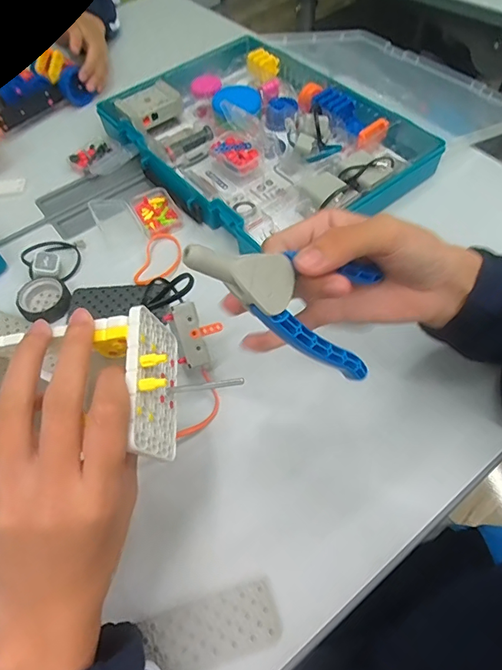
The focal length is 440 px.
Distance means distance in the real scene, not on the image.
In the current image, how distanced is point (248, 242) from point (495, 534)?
0.39m

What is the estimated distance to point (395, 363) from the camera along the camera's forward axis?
15.70 inches

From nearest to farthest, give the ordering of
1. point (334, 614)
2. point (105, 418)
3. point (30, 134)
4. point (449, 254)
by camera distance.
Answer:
point (105, 418) < point (449, 254) < point (334, 614) < point (30, 134)

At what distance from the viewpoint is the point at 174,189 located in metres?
0.51

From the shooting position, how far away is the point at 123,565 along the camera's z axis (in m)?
0.32

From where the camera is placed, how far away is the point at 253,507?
0.35 m

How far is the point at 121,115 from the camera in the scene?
551mm

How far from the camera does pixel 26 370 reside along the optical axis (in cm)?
21.0

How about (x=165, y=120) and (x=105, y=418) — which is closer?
(x=105, y=418)

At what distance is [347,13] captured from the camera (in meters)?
1.09

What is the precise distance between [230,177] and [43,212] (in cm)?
22.6

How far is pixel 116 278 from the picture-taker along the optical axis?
0.46 meters

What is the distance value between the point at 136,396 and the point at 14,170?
1.825 feet

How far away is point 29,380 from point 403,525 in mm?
285

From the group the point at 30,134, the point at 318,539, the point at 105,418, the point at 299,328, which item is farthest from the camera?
the point at 30,134

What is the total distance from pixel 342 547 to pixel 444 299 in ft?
0.65

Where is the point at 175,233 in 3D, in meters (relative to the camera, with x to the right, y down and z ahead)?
(-0.084, -0.113, 0.493)

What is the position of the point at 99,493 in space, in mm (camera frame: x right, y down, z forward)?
(-66, 69, 194)

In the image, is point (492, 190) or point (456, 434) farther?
point (492, 190)

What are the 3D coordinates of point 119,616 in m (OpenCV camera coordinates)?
(-0.089, 0.190, 0.301)

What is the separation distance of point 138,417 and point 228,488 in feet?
0.54

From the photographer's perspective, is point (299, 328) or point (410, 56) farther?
point (410, 56)

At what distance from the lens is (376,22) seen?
3.387ft
